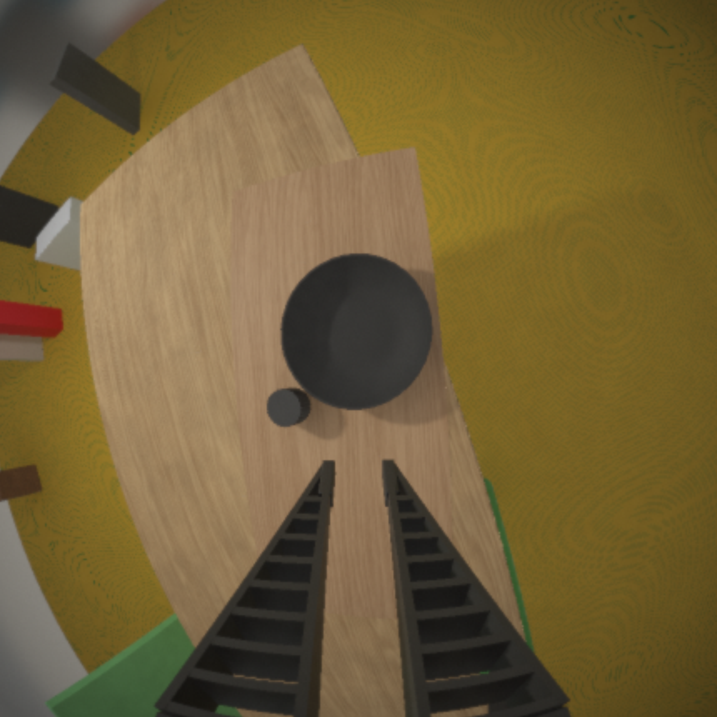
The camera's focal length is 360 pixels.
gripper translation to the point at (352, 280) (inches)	left 0.2, up 2.0 and forward 11.5
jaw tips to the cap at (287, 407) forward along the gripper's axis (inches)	9.4
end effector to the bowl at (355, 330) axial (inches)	10.9
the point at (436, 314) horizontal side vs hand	right
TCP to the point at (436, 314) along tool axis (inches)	10.4
